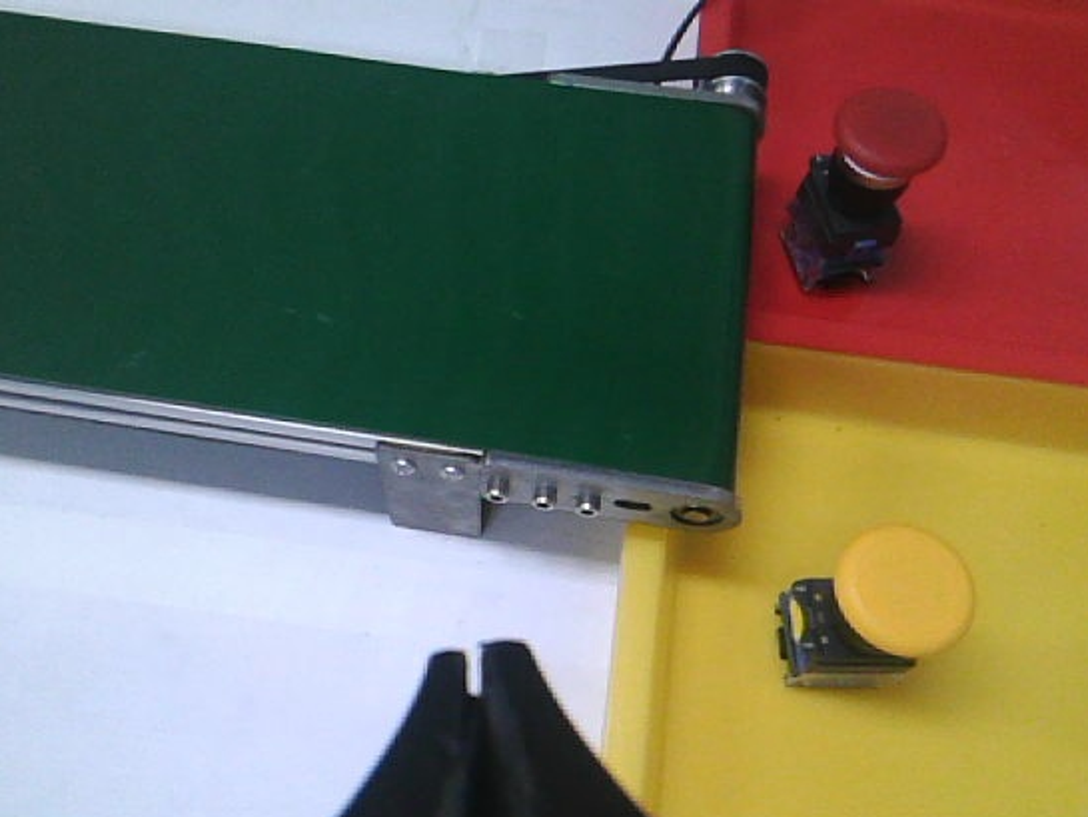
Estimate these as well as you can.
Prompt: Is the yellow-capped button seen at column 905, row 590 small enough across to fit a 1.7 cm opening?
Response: No.

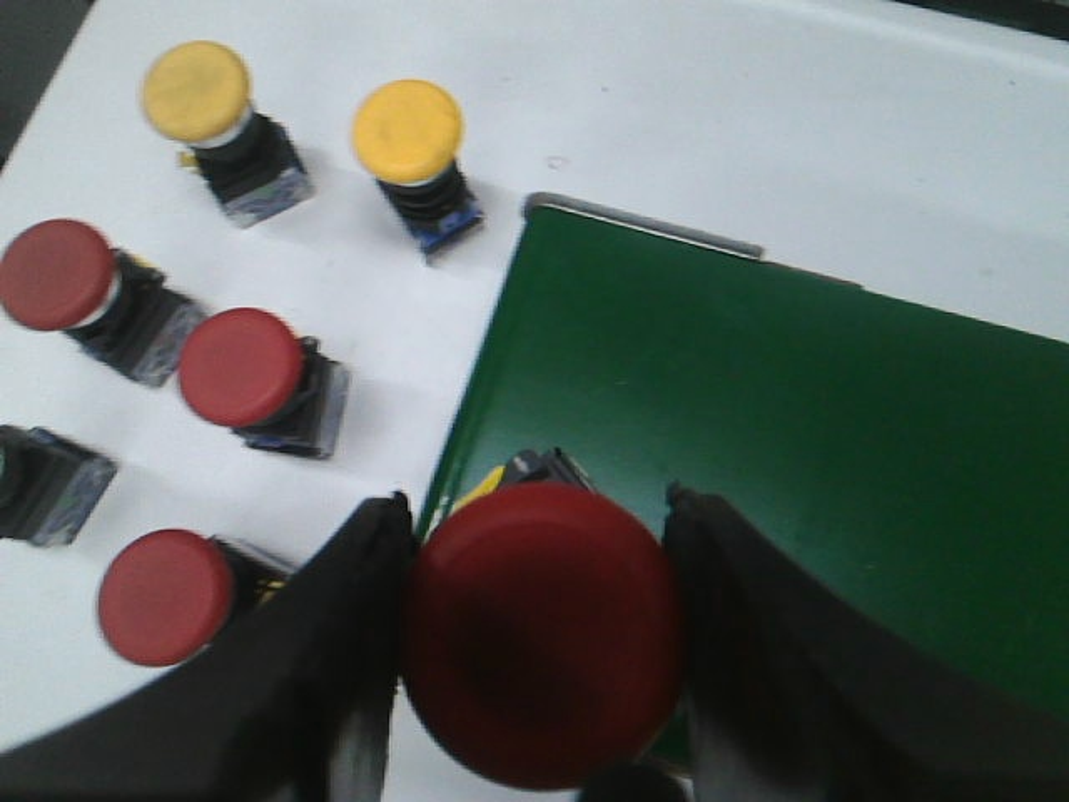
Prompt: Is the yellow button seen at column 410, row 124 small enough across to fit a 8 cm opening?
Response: Yes.

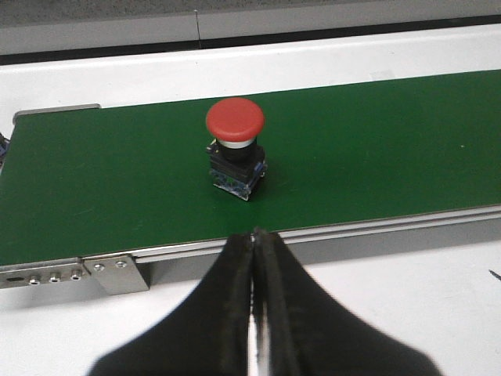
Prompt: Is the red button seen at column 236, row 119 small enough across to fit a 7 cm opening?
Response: Yes.

